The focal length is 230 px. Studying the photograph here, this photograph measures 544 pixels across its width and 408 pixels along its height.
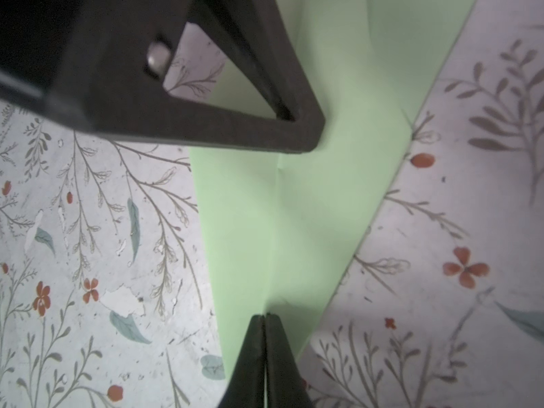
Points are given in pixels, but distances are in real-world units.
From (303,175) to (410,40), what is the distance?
6.9 centimetres

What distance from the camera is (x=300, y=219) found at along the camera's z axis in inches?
3.95

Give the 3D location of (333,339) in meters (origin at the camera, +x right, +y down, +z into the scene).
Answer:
(0.024, 0.050, 0.092)

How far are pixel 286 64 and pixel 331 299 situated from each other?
85mm

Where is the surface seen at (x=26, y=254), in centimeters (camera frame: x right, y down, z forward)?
(-17.6, 3.3, 15.9)

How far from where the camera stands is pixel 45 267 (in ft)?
0.496

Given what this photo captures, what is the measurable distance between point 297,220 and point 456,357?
0.069m

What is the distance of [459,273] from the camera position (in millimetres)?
82

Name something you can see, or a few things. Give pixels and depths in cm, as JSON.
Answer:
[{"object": "paper", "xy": [295, 218], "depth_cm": 10.1}]

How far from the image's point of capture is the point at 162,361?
0.115 meters

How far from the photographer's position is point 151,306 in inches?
4.75

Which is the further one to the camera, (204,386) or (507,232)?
(204,386)

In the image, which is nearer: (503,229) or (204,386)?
(503,229)

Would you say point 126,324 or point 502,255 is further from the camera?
point 126,324

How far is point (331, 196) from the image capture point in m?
0.097

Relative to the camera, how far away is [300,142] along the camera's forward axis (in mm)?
88

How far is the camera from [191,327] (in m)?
0.112

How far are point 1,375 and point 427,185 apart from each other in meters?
0.273
